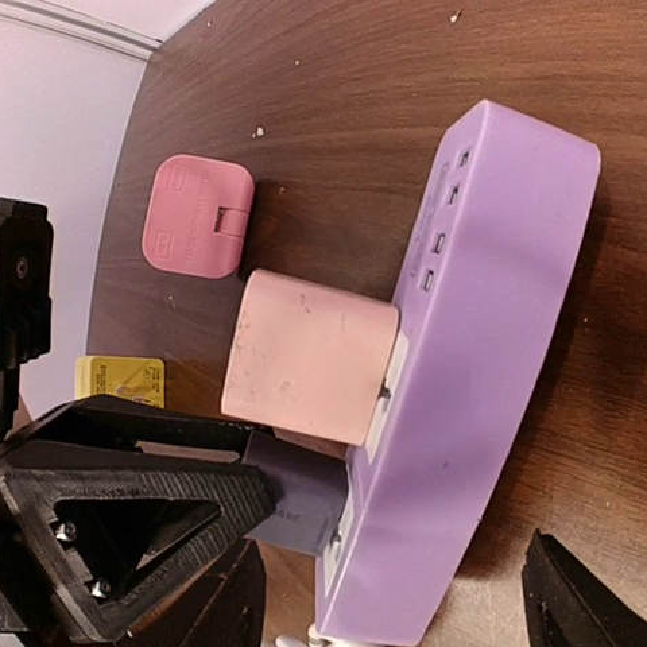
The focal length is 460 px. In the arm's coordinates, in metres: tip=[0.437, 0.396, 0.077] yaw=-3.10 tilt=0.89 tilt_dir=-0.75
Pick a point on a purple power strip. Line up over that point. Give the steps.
Purple power strip: at (498, 232)
Going straight down, the gripper lands at: (453, 540)
Offset right in the picture ≈ 0.023 m
Offset up in the picture ≈ 0.073 m
Picture right, in the arm's axes = (cos(yaw), sin(yaw)) = (cos(-3.10), sin(-3.10)) = (-0.999, -0.042)
Picture up, in the arm's axes = (-sin(yaw), cos(yaw)) = (0.042, -0.999)
Move = offset right · picture right + offset up · picture up = 0.023 · (-0.999, -0.042) + 0.073 · (0.042, -0.999) = (-0.020, -0.074) m
Target = tip + move = (0.437, 0.396) + (-0.020, -0.074) = (0.417, 0.322) m
Length of the move = √((-0.020)² + (-0.074)²) = 0.077 m
Lined up before the move (within 0.02 m)? 0.077 ≥ 0.02, so no
